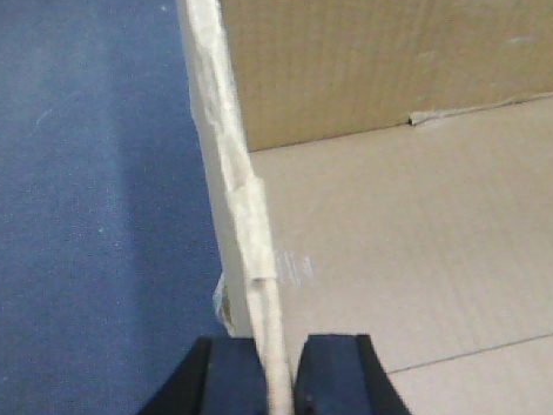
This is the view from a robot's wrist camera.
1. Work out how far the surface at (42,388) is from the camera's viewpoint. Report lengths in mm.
Roughly 427 millimetres from the viewpoint.
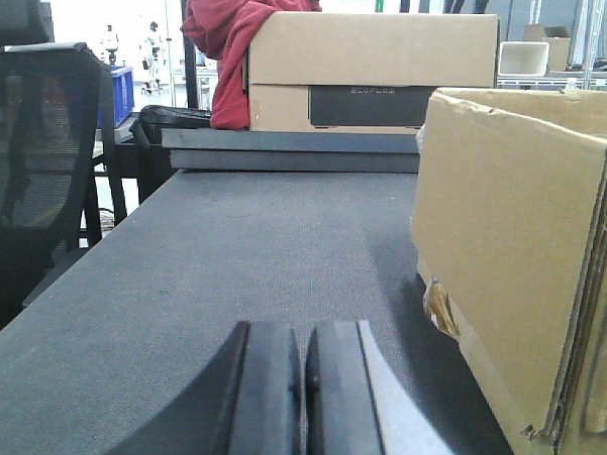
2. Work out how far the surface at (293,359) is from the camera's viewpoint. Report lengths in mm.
Roughly 89 millimetres from the viewpoint.
